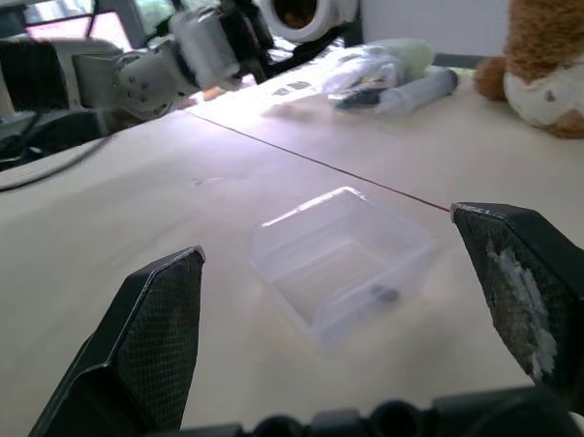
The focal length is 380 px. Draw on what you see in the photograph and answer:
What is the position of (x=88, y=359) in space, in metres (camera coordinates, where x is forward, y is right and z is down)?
(0.059, -0.032, 0.022)

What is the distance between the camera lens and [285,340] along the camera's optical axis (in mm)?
219

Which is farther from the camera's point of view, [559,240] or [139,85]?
[139,85]

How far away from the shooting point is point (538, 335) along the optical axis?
0.211 feet

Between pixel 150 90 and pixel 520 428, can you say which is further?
pixel 150 90

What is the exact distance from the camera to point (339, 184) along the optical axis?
374 mm

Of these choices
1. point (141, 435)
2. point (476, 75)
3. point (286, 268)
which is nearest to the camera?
point (141, 435)

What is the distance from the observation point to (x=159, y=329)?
0.07m

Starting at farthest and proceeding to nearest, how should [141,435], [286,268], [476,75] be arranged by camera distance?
[476,75], [286,268], [141,435]

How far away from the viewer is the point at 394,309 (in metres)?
0.23

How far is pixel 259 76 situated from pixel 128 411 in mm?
281

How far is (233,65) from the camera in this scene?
0.29 m

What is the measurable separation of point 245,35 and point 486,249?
0.26 m

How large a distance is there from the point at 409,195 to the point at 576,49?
187 mm

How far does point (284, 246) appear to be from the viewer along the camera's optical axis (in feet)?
0.97

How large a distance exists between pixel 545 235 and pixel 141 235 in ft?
1.06

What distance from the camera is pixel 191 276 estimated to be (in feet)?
0.31

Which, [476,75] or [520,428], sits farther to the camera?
[476,75]

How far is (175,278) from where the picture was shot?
8.4cm

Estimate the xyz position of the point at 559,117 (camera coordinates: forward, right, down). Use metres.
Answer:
(0.359, 0.259, -0.098)

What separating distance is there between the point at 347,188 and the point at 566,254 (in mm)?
276

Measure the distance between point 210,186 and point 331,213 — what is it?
0.15 metres

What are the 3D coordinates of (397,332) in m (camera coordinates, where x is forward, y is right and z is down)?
(0.217, 0.062, 0.066)
